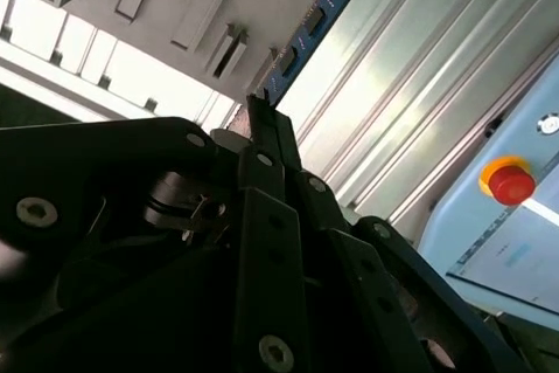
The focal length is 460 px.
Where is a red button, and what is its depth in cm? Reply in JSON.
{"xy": [512, 186], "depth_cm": 33.6}
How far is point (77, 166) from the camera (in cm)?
8.7
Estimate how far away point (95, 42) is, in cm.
34.6
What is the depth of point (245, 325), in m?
0.067
